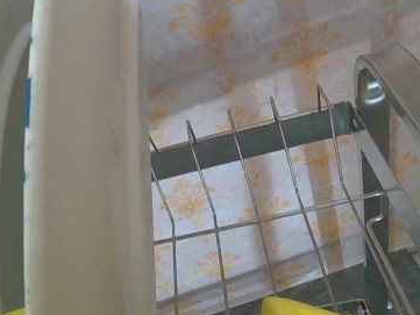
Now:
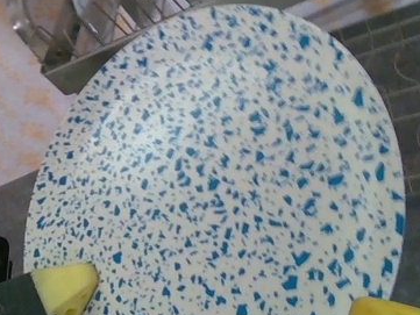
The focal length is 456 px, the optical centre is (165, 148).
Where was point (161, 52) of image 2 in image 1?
out of view
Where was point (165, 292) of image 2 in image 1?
out of view
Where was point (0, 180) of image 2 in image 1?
out of view
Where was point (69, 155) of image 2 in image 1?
out of view
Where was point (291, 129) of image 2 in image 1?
out of view
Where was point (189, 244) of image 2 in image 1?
out of view
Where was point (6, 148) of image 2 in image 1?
out of view
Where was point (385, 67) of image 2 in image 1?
out of view
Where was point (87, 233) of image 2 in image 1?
out of view
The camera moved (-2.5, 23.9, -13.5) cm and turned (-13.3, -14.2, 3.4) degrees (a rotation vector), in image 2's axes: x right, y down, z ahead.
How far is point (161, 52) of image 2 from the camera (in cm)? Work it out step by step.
Match in image 1: out of view, so can't triangulate
Estimated depth ≈ 30.7 cm
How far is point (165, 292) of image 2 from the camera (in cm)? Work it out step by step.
Match in image 1: out of view, so can't triangulate
Estimated depth ≈ 25.3 cm
